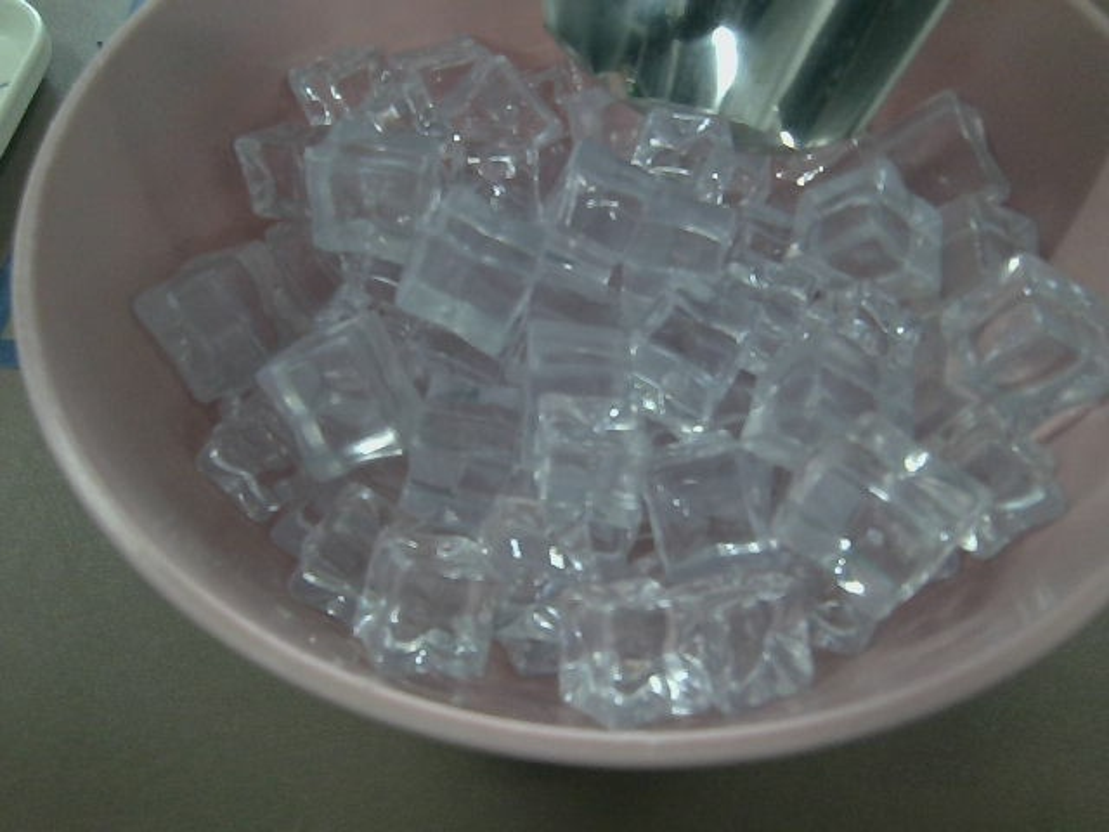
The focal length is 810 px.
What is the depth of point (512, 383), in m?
0.171
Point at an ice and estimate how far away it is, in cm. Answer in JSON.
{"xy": [340, 390], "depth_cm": 16.0}
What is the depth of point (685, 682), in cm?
13.4
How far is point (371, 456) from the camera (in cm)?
15.9
